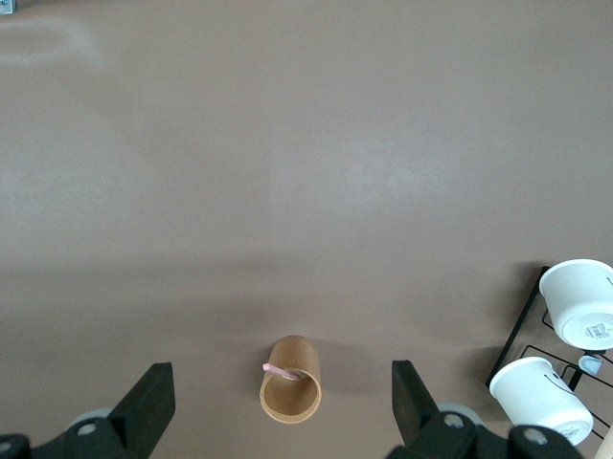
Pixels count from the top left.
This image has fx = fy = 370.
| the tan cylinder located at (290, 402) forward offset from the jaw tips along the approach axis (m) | 0.36 |
